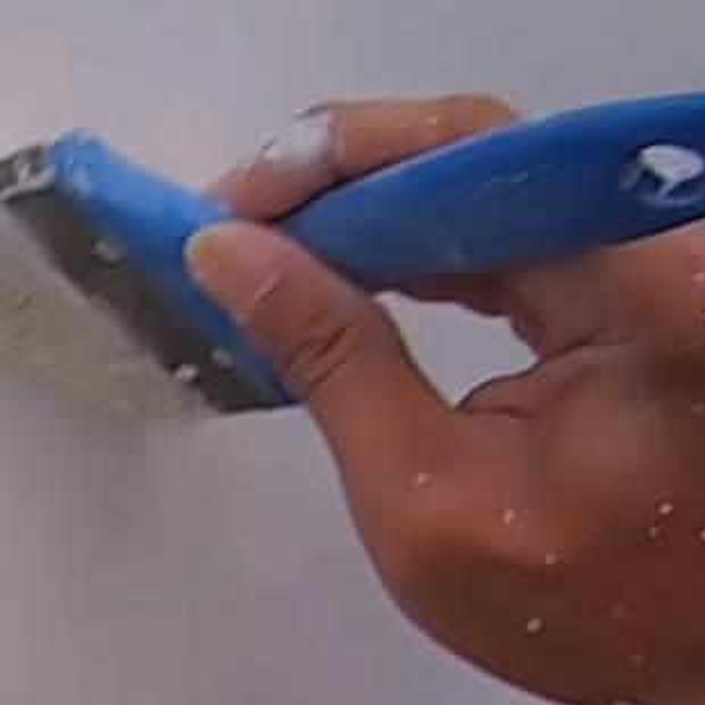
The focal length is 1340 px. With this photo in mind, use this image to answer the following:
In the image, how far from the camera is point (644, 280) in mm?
202

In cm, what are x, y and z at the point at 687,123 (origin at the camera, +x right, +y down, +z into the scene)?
(4.4, -3.0, 17.0)

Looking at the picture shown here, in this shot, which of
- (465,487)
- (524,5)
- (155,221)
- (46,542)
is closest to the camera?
(465,487)

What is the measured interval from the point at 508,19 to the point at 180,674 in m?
0.357

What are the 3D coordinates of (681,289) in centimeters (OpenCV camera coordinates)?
(5.0, -1.0, 20.2)

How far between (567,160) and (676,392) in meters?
0.045

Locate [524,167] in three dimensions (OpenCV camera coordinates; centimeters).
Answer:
(2.4, -2.6, 18.7)

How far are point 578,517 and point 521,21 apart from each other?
1.383 feet

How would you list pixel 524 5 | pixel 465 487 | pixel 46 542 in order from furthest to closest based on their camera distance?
pixel 524 5
pixel 46 542
pixel 465 487

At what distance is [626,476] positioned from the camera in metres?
0.208

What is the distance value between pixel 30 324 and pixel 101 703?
3.98 inches

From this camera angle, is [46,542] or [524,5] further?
[524,5]

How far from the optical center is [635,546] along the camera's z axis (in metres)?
0.211

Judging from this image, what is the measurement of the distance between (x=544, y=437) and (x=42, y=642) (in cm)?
15.6

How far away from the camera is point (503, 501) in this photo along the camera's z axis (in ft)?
0.686

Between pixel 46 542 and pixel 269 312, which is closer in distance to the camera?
pixel 269 312

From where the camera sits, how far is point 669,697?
0.742ft

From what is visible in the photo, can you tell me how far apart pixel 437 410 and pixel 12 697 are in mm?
149

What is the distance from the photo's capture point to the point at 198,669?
35.1 centimetres

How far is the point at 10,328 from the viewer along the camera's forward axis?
0.932 ft

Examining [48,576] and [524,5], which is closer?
[48,576]

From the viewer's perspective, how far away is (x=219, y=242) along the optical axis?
22.7 cm

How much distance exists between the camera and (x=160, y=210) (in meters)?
0.242
